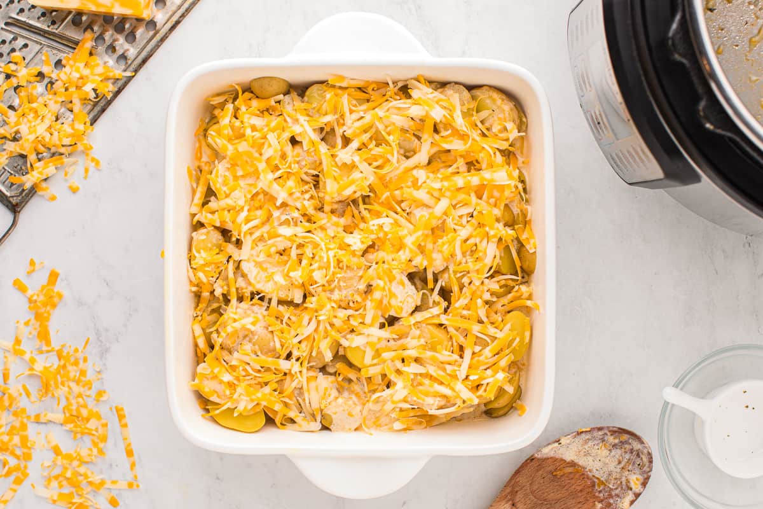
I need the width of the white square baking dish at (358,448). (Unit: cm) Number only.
23
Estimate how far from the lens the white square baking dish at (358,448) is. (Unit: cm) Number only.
61
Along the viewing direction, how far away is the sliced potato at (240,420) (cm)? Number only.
62
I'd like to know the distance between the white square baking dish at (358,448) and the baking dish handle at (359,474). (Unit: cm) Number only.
4
